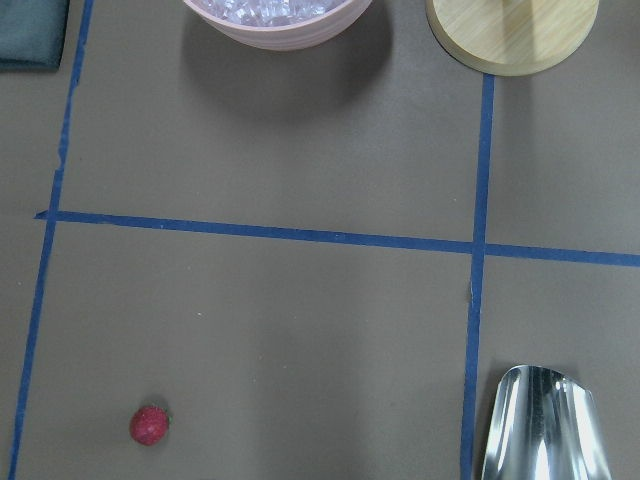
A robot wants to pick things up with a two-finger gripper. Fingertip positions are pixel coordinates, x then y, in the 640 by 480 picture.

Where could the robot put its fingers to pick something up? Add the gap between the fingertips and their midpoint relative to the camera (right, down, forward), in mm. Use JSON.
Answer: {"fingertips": [[140, 394], [167, 450]], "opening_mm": 53, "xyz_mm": [-146, 160, 403]}

